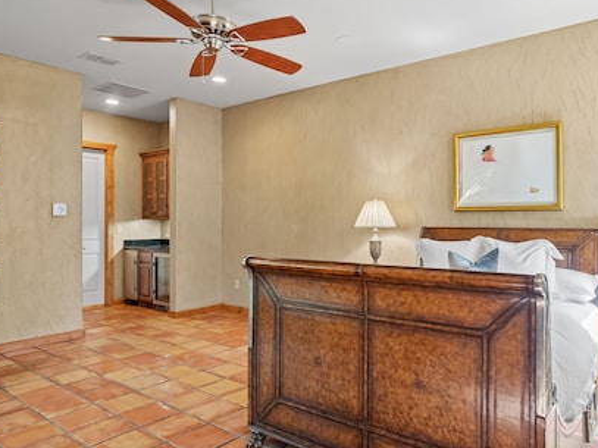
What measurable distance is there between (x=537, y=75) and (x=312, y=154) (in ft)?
8.56

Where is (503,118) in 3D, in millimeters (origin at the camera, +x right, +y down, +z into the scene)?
(1802, -931, 3777)

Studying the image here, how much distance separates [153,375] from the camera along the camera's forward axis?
3859 mm

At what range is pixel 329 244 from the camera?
5.22 meters

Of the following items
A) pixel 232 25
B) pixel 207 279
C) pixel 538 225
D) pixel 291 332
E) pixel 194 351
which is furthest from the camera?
pixel 207 279

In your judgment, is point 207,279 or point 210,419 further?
point 207,279

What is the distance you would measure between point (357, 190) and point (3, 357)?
3736 millimetres

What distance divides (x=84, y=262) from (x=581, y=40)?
6.57 meters

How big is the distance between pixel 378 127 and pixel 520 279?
11.1 ft

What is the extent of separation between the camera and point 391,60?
14.4 feet

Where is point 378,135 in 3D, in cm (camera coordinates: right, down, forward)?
(86, -94, 472)

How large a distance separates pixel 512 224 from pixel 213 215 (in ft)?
13.3

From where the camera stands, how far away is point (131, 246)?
7.16 metres

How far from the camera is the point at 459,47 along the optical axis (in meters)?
3.96

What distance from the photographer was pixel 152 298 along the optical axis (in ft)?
21.9

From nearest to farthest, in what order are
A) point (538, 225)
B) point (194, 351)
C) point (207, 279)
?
point (538, 225), point (194, 351), point (207, 279)

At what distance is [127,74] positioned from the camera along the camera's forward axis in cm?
515

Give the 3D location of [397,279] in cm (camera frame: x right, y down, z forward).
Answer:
(43, 24, 191)

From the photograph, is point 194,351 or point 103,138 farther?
point 103,138

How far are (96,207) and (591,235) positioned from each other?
6.37 metres

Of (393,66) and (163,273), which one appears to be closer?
(393,66)

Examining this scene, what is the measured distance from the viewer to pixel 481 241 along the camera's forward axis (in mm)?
3418

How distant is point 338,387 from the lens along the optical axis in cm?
217
